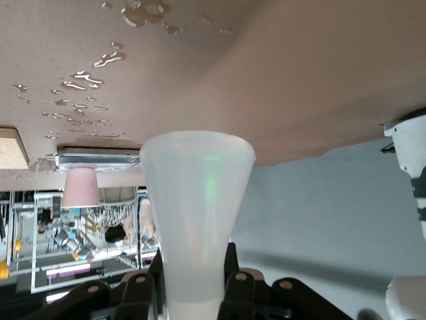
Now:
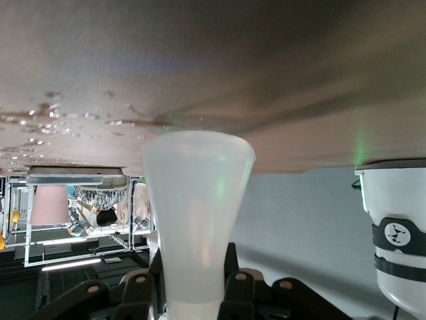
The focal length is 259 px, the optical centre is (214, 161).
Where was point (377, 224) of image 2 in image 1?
[418, 176]
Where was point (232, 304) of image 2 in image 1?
on the gripper
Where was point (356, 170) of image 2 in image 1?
[386, 130]
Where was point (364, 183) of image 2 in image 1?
[397, 141]
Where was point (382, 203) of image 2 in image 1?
[421, 152]
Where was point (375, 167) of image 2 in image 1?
[409, 118]
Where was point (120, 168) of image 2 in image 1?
hidden
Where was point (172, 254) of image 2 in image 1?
moved
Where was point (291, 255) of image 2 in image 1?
[309, 254]
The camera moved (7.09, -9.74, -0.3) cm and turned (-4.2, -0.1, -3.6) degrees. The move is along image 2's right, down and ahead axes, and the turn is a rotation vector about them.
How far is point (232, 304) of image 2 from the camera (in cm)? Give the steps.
Same point in image 1: it moves with the camera, so can't triangulate
Estimated depth ≈ 9.1 cm
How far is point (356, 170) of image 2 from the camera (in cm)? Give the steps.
Same point in image 1: (386, 130)
Lens distortion: small
Without the rotation = (386, 130) rotated by (4.2, 0.1, 3.6) degrees = (391, 122)
Shift in y = 122 − 170 = -48 px
Pixels from centre = 122 − 161 = -39 px
Depth = (focal length × move down − pixels from centre × move ahead) ÷ shift = (259 × (-9.74) − (-39) × (-0.3)) ÷ (-48) = (-2522.66 − 11.7) ÷ (-48) = -2534.36 ÷ (-48) = 52.8 cm
